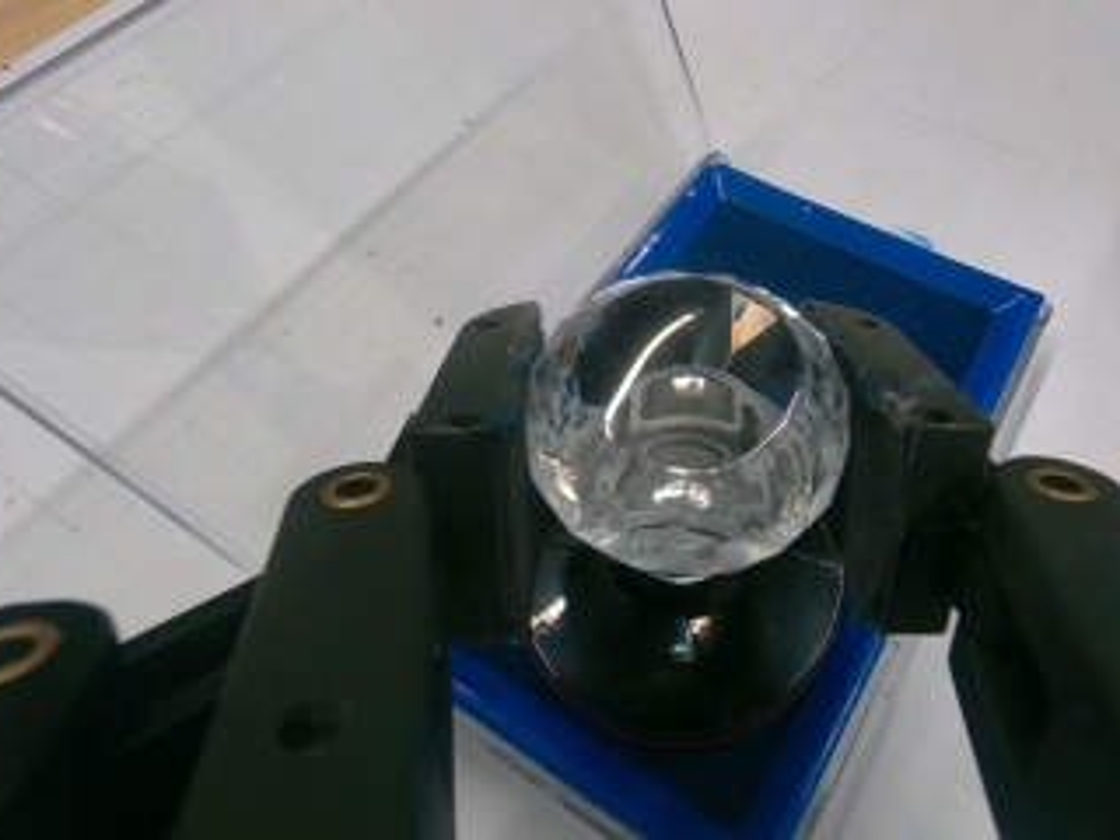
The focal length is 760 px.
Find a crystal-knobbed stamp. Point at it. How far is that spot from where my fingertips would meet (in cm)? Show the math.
Where the fingertips would meet: at (668, 388), depth ≈ 10.8 cm
Crystal-knobbed stamp: at (687, 425), depth ≈ 8.9 cm
Ahead = object depth − fingertip depth = 8.9 − 10.8 = -1.9 cm
Right of the fingertips ≈ 0.2 cm
Down from the fingertips ≈ 0.5 cm
Distance = √(ahead² + right² + down²) = √((-1.9)² + 0.2² + 0.5²) = 2.0 cm
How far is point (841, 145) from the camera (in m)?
0.21
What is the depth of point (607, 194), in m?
0.20
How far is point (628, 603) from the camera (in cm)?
10.4
